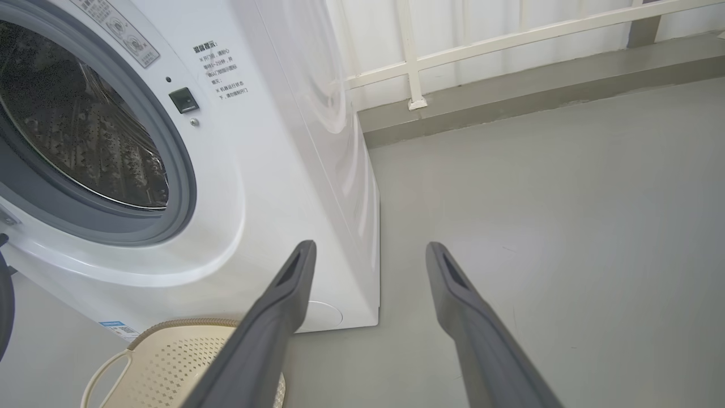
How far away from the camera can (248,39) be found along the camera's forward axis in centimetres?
22.4

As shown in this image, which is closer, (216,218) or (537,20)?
(216,218)

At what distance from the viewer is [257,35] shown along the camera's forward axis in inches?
9.29

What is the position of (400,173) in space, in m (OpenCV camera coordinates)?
(0.122, -0.095, 0.877)

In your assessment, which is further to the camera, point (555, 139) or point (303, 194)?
point (555, 139)

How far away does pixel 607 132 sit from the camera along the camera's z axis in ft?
2.458

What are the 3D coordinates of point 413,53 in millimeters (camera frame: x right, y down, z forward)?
(171, -500, 919)

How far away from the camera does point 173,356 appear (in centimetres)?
50.4

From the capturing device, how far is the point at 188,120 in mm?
280

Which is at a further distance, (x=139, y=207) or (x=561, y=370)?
(x=139, y=207)

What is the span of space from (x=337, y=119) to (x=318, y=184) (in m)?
0.189

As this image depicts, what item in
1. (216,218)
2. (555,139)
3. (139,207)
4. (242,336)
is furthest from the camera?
(555,139)

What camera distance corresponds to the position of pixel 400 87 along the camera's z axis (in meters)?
1.029

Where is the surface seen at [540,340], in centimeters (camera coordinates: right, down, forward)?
(26.9, 20.8, 41.1)

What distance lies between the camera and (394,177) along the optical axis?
0.866 meters

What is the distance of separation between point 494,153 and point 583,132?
0.252 m

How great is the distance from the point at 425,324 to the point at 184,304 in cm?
41.6

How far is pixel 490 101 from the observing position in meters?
0.926

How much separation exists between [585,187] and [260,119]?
0.704 metres

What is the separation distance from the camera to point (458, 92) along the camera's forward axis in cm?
104.4

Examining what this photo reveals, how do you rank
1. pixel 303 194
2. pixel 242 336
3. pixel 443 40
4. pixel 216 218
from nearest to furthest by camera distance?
1. pixel 242 336
2. pixel 303 194
3. pixel 216 218
4. pixel 443 40

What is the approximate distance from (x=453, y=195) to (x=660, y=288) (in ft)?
1.371

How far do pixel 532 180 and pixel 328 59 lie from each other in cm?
56.3
